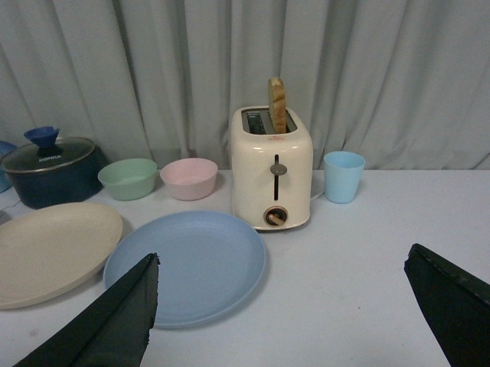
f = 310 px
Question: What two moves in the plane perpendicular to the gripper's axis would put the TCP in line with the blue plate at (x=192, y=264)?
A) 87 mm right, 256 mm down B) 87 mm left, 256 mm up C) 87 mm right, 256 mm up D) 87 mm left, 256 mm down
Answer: D

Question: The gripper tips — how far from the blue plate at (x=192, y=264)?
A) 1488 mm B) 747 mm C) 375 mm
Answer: C

